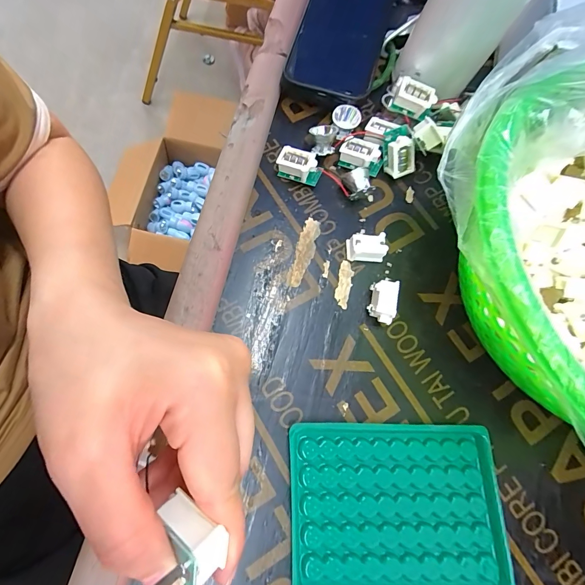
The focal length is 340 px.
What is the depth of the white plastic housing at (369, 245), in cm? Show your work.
Edges: (346, 247), (388, 247)
Physical size ≈ 3.2 cm
Size in the image = 388 - 346 = 42 px
Depth = focal length · physical size / size in the image = 340 · 3.2 / 42 = 25.9 cm
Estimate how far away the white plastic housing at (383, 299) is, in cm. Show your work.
Edges: (385, 279), (385, 325)
Physical size ≈ 3.3 cm
Size in the image = 325 - 279 = 46 px
Depth = focal length · physical size / size in the image = 340 · 3.3 / 46 = 24.4 cm
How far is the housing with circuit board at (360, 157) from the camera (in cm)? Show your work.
Edges: (339, 149), (382, 162)
Physical size ≈ 3.7 cm
Size in the image = √((382 - 339)² + (162 - 149)²) = 45 px
Depth = focal length · physical size / size in the image = 340 · 3.7 / 45 = 28.0 cm
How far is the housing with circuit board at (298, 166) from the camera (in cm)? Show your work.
Edges: (275, 160), (321, 173)
Physical size ≈ 3.8 cm
Size in the image = √((321 - 275)² + (173 - 160)²) = 48 px
Depth = focal length · physical size / size in the image = 340 · 3.8 / 48 = 26.9 cm
